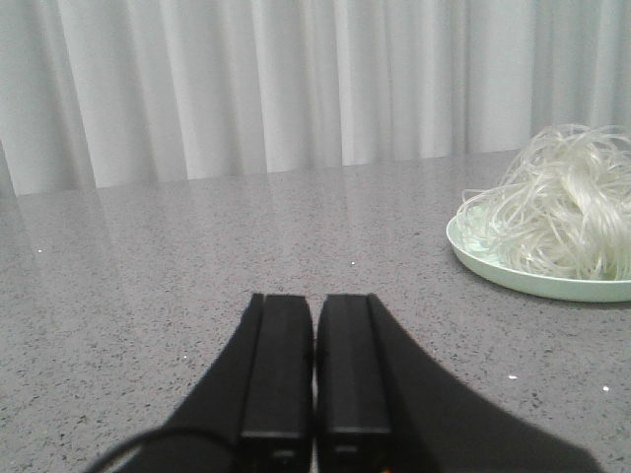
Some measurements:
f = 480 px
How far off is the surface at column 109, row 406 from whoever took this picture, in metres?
Estimated at 0.269 m.
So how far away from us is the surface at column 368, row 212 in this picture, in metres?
0.556 m.
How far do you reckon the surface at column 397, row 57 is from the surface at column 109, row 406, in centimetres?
I get 66.0 cm.
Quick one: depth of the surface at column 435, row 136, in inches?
It's about 31.2 in away.
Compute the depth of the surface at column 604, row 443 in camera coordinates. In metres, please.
It's roughly 0.211 m from the lens.
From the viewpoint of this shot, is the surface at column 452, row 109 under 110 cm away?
Yes
